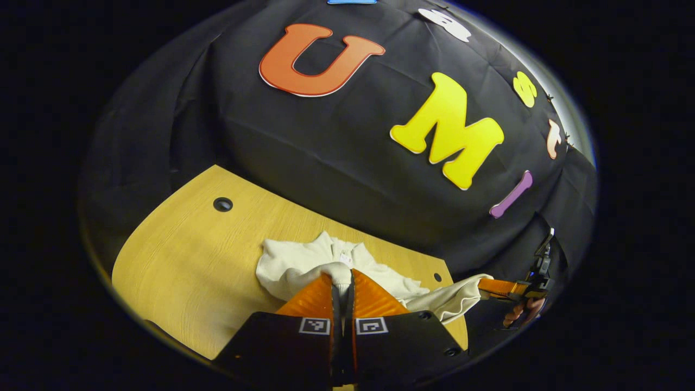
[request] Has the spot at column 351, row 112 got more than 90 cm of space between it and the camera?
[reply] nope
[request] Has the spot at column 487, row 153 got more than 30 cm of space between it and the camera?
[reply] yep
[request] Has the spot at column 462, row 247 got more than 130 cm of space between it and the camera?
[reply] nope
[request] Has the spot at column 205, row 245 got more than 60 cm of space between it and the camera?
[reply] nope
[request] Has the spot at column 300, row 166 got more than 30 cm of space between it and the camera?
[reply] yep
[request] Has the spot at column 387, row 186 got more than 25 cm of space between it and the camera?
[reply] yep
